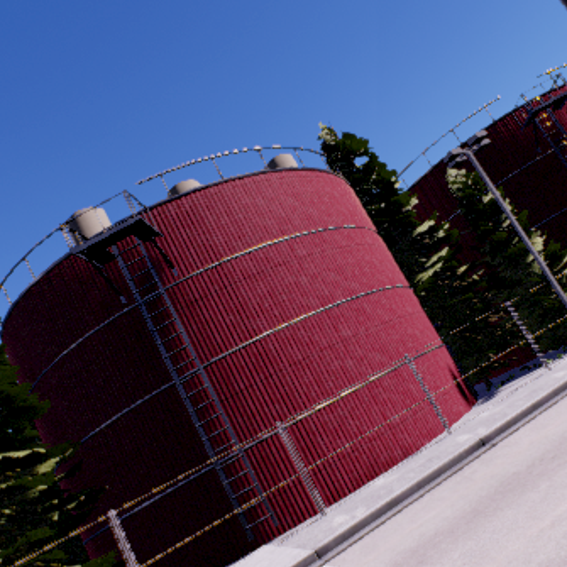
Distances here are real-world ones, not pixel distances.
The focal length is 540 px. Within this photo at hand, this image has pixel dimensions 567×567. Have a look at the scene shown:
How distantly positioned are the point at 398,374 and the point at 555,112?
18631 millimetres

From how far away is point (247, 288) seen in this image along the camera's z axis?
19.6 meters

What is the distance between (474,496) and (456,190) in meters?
20.4

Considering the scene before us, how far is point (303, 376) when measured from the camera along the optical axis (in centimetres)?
1875

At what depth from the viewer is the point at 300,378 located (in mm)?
18697

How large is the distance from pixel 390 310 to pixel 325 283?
3143 millimetres

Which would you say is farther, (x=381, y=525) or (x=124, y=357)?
(x=124, y=357)

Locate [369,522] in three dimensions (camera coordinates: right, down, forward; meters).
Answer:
(1.96, 5.35, 11.84)

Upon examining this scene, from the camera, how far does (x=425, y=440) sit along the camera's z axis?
19058 mm

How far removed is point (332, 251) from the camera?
2158cm

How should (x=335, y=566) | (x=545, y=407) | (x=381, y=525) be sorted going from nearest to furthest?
(x=335, y=566) → (x=381, y=525) → (x=545, y=407)

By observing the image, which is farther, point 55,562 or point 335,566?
point 55,562

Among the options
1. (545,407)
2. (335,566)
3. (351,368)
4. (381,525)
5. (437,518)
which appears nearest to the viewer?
(437,518)

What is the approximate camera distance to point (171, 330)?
63.1ft

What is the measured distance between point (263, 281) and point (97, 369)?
6.62 metres

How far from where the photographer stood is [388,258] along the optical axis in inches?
976

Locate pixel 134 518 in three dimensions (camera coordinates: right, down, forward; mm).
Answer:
(-5010, 8097, 19001)

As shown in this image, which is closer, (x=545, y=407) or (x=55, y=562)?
(x=545, y=407)

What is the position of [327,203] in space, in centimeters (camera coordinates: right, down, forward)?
(196, -335, 2306)

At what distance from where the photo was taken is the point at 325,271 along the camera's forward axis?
20870 mm

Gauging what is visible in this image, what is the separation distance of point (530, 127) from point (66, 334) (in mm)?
24969

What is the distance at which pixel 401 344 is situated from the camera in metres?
21.0

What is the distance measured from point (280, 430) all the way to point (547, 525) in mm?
10969
